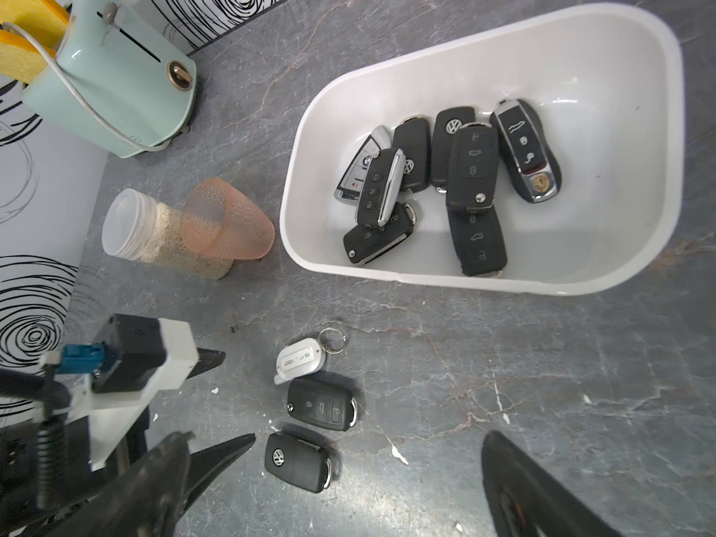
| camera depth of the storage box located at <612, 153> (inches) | 8.6 |
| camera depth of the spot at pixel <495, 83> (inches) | 9.4 |
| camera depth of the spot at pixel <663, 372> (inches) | 7.4 |
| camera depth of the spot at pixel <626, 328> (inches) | 7.9 |
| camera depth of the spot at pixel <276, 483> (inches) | 11.1 |
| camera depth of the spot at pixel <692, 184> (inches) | 7.9 |
